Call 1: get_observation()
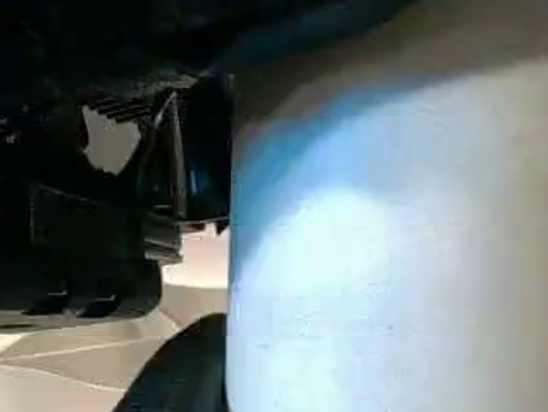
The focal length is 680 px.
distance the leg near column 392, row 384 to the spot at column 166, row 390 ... 2.7 cm
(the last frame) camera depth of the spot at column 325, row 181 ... 7.2 cm
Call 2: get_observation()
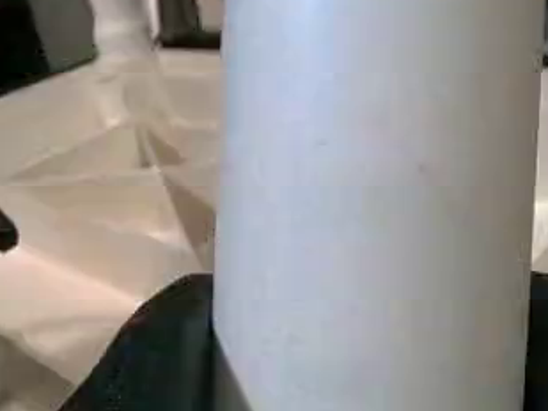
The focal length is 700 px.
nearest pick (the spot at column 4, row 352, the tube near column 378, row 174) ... The tube near column 378, row 174
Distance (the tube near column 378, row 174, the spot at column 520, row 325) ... 2.5 cm
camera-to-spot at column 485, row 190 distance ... 7.2 cm
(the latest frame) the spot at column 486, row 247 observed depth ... 7.2 cm
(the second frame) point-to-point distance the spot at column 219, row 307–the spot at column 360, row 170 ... 2.5 cm
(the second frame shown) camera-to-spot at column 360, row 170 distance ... 7.1 cm
